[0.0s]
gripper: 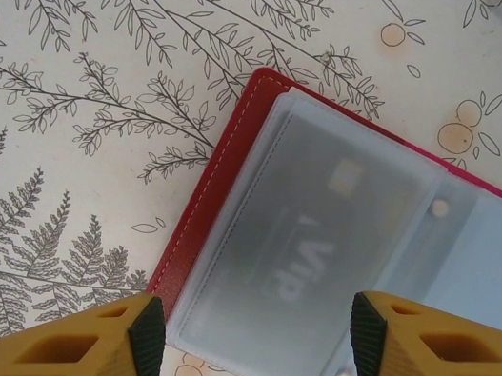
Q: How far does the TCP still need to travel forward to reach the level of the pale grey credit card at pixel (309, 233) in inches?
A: 1.4 in
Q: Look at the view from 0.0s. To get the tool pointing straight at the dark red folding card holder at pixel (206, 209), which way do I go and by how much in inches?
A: left 0.7 in, up 0.1 in
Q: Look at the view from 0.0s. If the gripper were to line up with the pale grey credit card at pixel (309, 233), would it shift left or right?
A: right
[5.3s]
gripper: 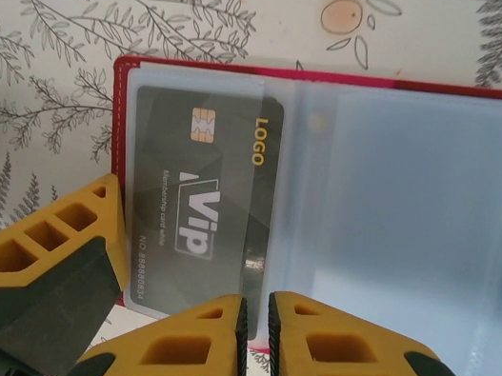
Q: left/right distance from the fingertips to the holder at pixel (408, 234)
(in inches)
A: right 1.9 in
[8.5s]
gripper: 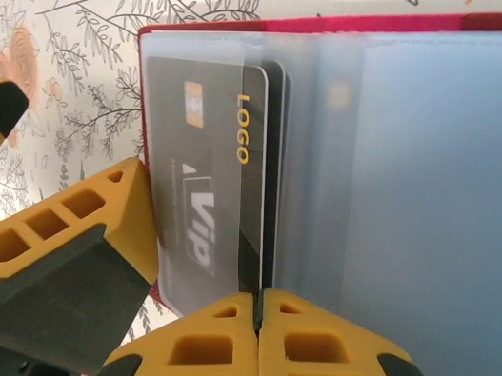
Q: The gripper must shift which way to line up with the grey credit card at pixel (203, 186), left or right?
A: left
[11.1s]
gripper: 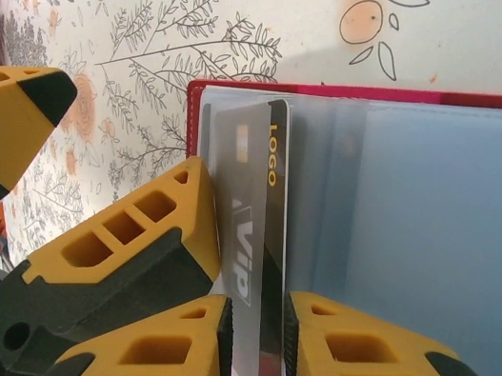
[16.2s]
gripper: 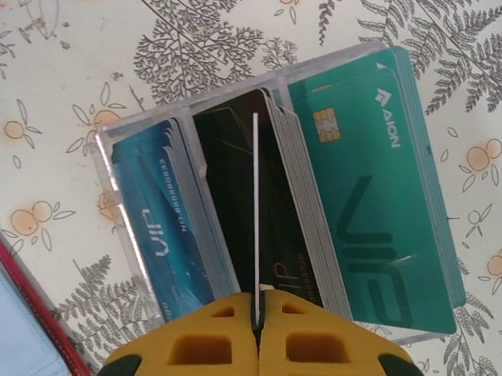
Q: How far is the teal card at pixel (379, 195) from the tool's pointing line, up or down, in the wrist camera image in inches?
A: up 0.5 in
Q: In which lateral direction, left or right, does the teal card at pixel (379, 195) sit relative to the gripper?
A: right
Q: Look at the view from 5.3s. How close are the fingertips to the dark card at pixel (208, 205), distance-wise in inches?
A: 2.0 in
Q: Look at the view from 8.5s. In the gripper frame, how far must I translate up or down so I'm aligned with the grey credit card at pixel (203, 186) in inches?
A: up 0.9 in
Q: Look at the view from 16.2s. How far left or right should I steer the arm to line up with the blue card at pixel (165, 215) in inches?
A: left 1.4 in
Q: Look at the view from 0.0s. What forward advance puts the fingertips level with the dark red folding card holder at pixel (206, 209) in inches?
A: 1.7 in
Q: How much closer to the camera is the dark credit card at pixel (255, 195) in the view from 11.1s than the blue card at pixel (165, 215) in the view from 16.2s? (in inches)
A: 1.3 in
